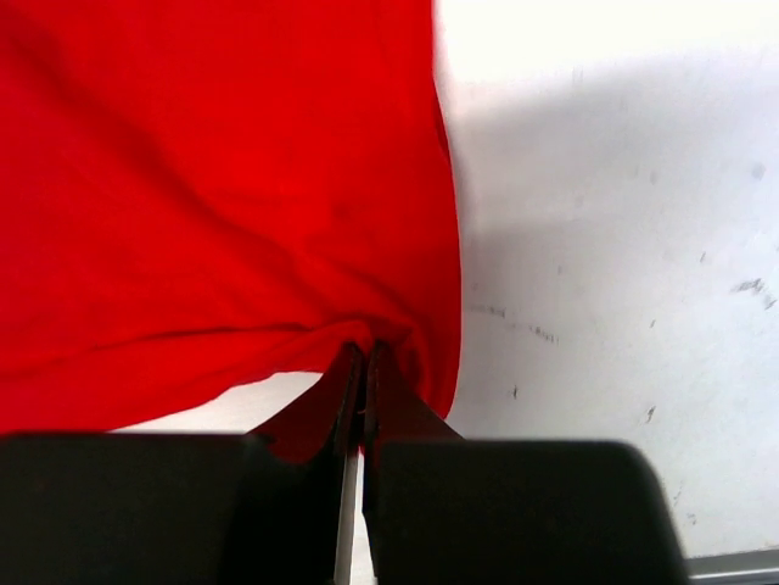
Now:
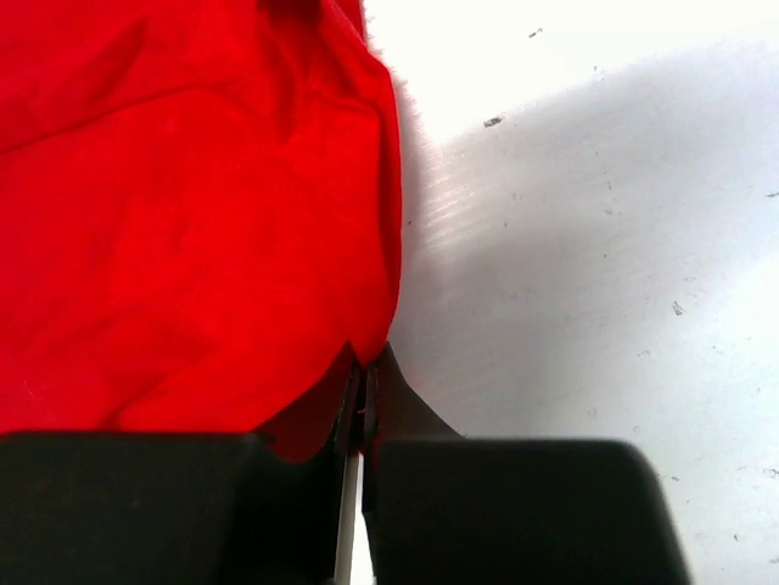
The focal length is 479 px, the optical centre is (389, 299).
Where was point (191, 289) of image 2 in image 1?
out of view
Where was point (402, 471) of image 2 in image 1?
on the gripper
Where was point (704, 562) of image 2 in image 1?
[666, 294]
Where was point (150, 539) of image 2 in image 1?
on the gripper
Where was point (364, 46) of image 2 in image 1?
out of view
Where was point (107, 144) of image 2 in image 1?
out of view
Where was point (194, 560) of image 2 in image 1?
on the gripper
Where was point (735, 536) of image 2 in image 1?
[702, 261]
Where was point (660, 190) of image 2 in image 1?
out of view
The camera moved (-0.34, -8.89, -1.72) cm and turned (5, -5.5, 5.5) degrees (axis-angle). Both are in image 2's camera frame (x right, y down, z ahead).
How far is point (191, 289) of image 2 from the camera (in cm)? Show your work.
In image 1: out of view, so can't triangulate
Depth ≈ 14.3 cm
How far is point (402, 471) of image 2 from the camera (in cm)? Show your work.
In image 1: it moves with the camera, so can't triangulate
Depth ≈ 3.2 cm
